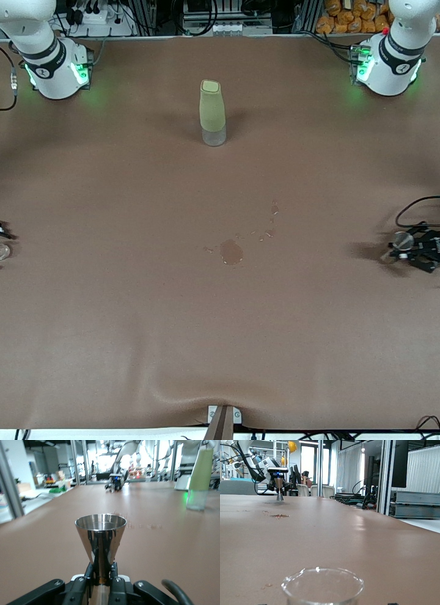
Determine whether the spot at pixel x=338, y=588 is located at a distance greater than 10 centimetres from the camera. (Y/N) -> Y
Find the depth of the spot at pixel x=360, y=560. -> Roughly 33.4 centimetres
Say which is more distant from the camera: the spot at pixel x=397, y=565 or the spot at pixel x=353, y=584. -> The spot at pixel x=397, y=565
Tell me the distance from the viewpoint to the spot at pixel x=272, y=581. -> Roughly 25.2 centimetres
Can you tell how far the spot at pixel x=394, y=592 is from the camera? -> Roughly 23.3 centimetres
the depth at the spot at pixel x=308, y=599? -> Roughly 21.5 centimetres
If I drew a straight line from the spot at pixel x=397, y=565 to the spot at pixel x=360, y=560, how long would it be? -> Roughly 6.0 centimetres
